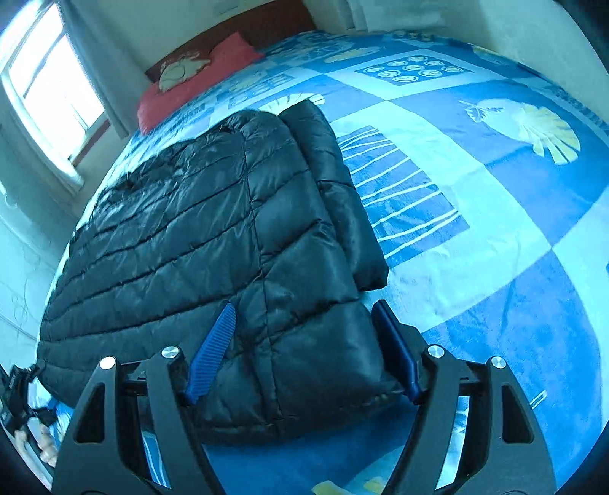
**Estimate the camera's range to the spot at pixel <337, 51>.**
0.485 meters

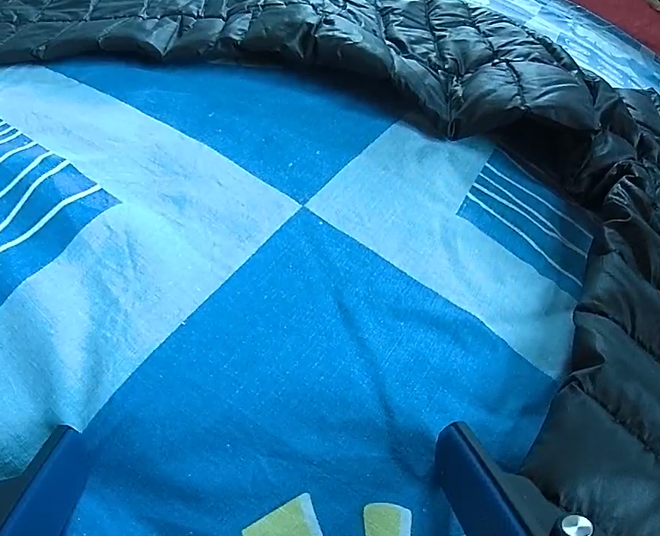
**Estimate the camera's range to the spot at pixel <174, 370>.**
0.107 meters

